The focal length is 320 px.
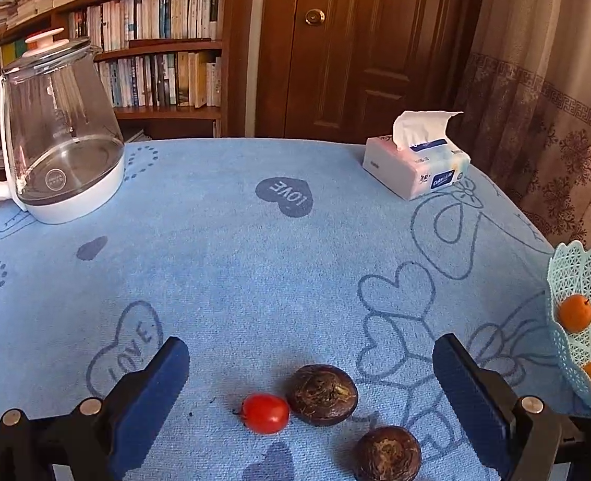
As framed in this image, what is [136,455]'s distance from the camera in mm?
64

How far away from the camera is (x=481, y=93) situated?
0.826 meters

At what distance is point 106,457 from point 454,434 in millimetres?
207

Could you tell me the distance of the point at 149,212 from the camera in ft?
1.033

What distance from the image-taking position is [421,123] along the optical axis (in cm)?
36.9

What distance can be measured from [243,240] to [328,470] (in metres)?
0.206

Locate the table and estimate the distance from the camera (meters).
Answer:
(220, 270), 0.265 meters

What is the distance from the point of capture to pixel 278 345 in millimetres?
219

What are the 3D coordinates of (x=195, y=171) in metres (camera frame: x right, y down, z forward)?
(-0.124, -0.086, 0.381)

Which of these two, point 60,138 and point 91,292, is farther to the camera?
point 60,138

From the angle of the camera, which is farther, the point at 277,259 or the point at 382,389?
the point at 277,259

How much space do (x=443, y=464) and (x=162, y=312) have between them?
0.228 m

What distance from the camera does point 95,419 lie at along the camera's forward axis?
6.1 centimetres

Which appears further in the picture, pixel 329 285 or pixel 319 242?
pixel 319 242

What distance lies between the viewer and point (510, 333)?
0.762ft

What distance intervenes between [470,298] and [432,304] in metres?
0.044

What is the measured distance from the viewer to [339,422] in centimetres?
17.7

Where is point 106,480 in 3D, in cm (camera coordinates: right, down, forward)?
(-4.0, 4.8, 4.3)
